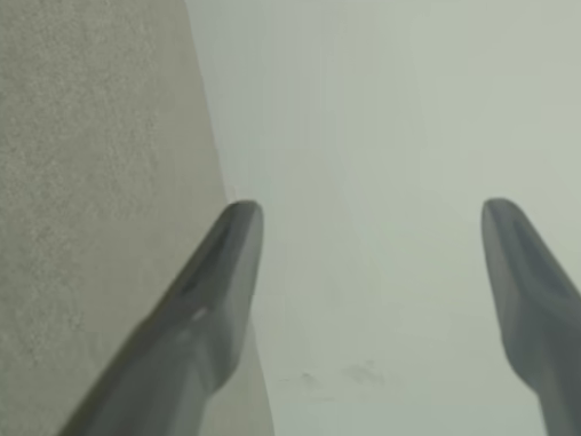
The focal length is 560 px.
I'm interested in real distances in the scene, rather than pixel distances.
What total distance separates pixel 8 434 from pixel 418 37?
49.5 centimetres

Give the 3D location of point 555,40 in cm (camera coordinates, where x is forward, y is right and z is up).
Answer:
(54.4, 27.7, 18.8)

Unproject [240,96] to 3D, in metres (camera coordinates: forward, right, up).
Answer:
(0.643, -0.055, 0.138)

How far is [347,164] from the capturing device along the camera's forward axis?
0.679 metres

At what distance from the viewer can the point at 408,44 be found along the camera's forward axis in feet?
1.879

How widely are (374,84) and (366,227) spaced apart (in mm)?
207

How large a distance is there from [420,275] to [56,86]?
62.6 cm

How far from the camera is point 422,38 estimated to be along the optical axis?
1.855 ft

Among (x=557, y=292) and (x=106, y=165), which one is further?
(x=106, y=165)

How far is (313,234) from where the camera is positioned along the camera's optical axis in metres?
0.758

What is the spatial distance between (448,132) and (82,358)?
48.7cm

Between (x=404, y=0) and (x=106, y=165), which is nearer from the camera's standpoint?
(x=106, y=165)

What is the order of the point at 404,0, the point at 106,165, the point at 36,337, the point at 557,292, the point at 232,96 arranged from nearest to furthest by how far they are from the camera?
1. the point at 557,292
2. the point at 36,337
3. the point at 106,165
4. the point at 404,0
5. the point at 232,96

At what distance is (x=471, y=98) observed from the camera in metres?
0.601

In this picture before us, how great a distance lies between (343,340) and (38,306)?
69.7cm

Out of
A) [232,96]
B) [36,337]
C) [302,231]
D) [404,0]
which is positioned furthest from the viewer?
[302,231]

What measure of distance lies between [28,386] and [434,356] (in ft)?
2.471

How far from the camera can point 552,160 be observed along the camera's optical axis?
25.01 inches

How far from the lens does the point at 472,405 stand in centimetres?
95.9

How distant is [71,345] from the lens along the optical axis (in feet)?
0.822

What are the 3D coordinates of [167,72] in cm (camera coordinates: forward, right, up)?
(33.2, -7.0, 8.4)

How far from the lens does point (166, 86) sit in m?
0.329

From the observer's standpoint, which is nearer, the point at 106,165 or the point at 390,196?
the point at 106,165
